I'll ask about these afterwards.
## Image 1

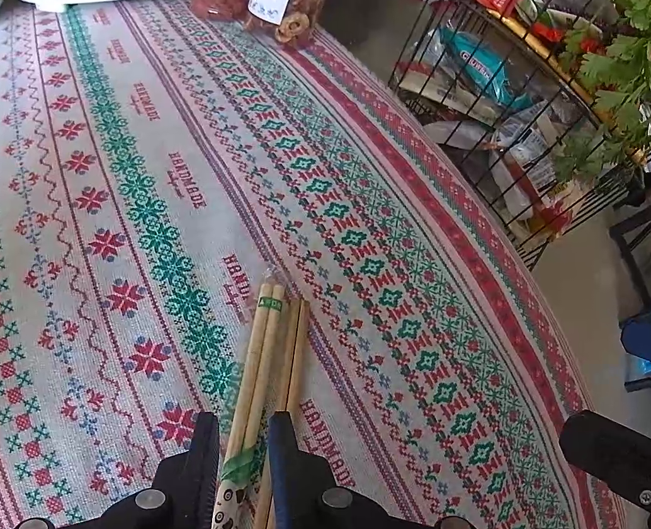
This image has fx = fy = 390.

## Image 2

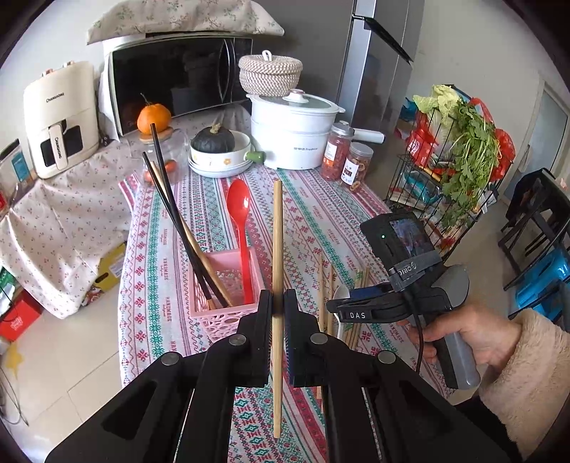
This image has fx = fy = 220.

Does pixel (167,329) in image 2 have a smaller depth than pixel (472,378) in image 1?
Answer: No
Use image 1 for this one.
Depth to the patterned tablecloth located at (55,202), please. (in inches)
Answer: 6.0
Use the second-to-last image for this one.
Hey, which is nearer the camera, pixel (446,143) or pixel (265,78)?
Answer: pixel (265,78)
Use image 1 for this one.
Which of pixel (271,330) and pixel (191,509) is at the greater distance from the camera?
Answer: pixel (271,330)
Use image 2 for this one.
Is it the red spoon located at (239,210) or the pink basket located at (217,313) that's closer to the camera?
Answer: pink basket
